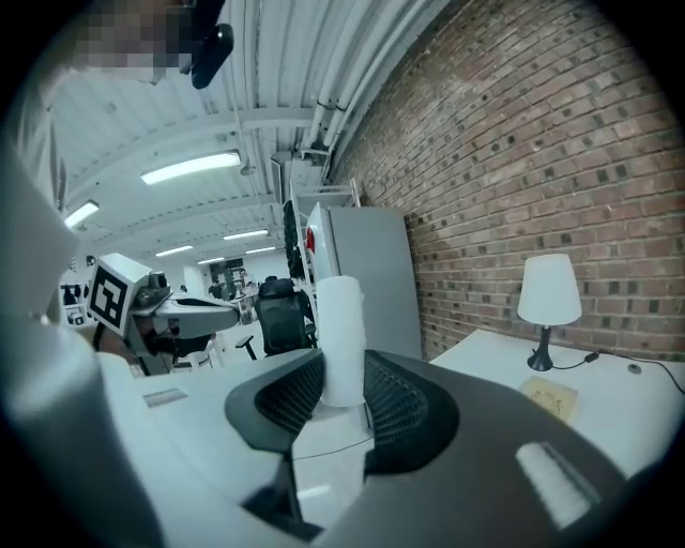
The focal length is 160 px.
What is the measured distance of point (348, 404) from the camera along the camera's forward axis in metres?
0.099

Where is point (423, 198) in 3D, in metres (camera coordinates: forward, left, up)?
(0.858, -0.464, 0.443)

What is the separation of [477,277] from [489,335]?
281 mm

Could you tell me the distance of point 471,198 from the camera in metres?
0.595

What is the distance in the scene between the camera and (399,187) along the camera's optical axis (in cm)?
101.5

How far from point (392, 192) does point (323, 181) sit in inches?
57.21

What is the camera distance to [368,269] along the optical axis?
0.866m

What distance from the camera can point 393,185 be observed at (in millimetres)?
1065

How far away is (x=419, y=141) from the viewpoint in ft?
2.462

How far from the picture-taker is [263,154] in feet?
5.825

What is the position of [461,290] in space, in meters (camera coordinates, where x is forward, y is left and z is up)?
(0.744, -0.615, -0.093)

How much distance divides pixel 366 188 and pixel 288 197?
1.886 meters

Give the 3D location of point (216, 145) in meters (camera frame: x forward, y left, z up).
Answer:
(1.326, 1.540, 1.539)

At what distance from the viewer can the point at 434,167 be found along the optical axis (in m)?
0.728

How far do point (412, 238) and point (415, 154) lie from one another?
1.739 feet

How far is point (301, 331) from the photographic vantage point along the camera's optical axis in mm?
1544

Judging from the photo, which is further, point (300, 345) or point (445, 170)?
point (300, 345)

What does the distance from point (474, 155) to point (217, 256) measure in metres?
5.402

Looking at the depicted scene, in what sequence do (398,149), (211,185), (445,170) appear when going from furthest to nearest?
(211,185) → (398,149) → (445,170)

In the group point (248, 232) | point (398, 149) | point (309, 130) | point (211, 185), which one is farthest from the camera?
point (248, 232)

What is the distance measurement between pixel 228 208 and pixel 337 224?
3.148 metres

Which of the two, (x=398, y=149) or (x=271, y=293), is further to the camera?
(x=271, y=293)

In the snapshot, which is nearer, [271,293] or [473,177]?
[473,177]
